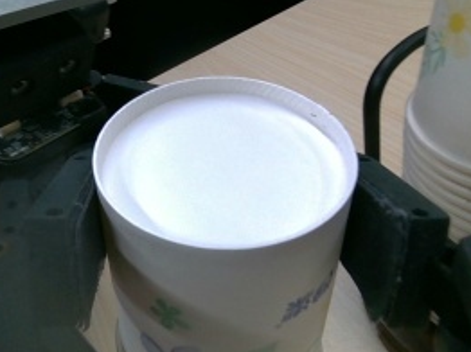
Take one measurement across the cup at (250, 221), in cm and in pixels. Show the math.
Real size ~ 4.1 cm
Edges: (106, 221), (346, 221)
Apparent size = 346 - 106 = 240 px
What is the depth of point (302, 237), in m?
0.060
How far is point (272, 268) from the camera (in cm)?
6.0
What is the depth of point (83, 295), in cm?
6.8
